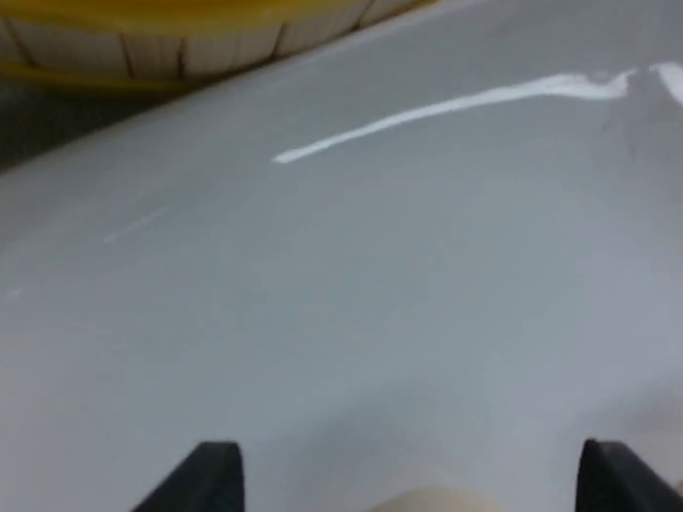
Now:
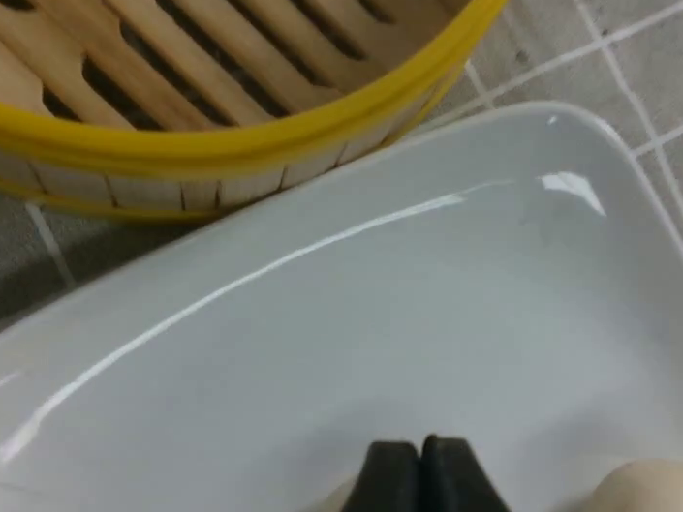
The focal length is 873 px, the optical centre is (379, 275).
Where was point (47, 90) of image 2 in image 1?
out of view
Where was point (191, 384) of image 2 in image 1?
[138, 326]
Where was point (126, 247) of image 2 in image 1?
[52, 126]
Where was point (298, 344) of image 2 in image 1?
[290, 277]
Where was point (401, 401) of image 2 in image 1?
[423, 359]
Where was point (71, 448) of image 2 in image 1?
out of view
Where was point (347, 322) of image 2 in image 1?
[357, 251]
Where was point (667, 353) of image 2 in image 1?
out of view
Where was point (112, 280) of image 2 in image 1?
[23, 176]
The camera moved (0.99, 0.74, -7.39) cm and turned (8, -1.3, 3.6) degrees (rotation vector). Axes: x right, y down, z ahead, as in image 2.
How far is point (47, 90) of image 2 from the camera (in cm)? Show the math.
In image 1: out of view, so can't triangulate
Depth: about 24.3 cm
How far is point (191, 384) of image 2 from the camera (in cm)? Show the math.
In image 1: (138, 326)
Lens distortion: small
With the camera's turn undone = (138, 326) rotated by (-8, 1.3, -3.6) degrees = (162, 464)
Shift in y = 464 - 384 = 80 px
Pixels from centre = 464 - 275 = 189 px
Depth = (focal length * move down - pixels from centre * move ahead) / shift = (873 * 0.74 - 189 * (-7.39)) / 80 = (646.02 - (-1396.71)) / 80 = 2042.73 / 80 = 25.5 cm
